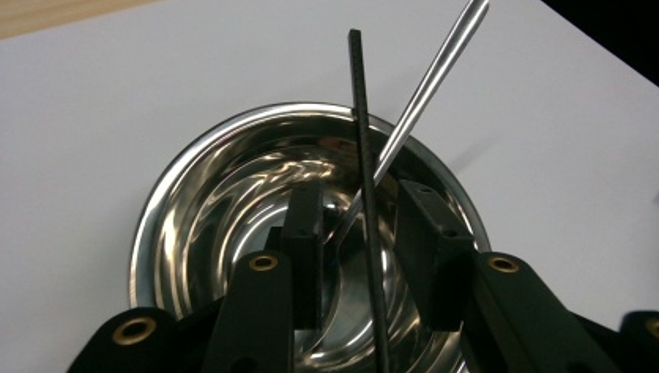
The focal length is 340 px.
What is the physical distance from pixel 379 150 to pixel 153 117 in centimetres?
13.3

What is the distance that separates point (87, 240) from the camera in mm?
161

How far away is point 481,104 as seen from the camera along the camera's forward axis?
0.265 m

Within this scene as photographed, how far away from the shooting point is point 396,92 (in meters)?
0.251

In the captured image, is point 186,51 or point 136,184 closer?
point 136,184

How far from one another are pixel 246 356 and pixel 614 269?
260 mm

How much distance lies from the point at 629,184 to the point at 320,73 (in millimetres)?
249

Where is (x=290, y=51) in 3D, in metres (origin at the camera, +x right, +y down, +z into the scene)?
(-0.028, -0.098, 0.248)

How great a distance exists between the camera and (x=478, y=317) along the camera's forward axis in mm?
70

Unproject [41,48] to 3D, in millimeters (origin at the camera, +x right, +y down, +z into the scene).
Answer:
(-173, -84, 206)

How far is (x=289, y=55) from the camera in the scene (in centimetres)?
24.5

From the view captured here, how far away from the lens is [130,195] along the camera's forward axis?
17.4 centimetres

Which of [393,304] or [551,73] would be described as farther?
[551,73]

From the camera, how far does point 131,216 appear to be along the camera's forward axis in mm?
170

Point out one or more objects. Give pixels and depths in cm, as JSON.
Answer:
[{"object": "thin black rod", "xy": [360, 131], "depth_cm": 15.7}, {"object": "tapering silver handle", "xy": [431, 84], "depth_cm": 15.9}]

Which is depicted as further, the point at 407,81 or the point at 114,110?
the point at 407,81

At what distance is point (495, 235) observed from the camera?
0.211m

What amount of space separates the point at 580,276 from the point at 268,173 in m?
0.201
